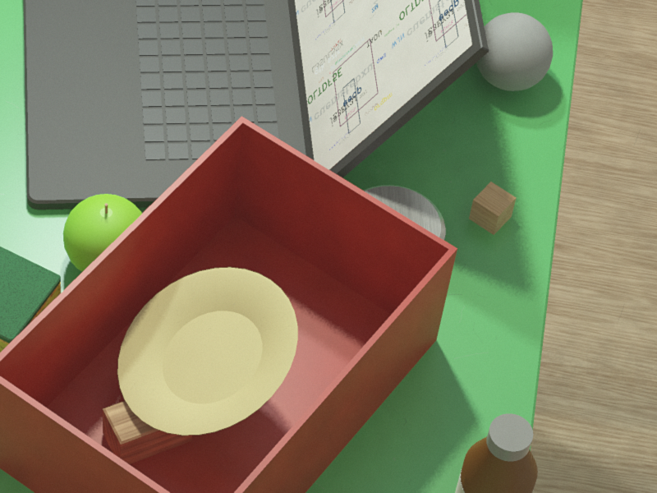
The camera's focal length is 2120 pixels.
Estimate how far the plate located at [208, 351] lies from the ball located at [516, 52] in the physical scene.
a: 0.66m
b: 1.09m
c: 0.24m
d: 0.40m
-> d
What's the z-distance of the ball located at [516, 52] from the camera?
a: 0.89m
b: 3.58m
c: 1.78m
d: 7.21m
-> c
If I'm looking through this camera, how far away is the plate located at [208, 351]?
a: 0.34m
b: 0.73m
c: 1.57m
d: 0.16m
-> c
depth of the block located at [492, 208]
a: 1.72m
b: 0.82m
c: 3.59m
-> a
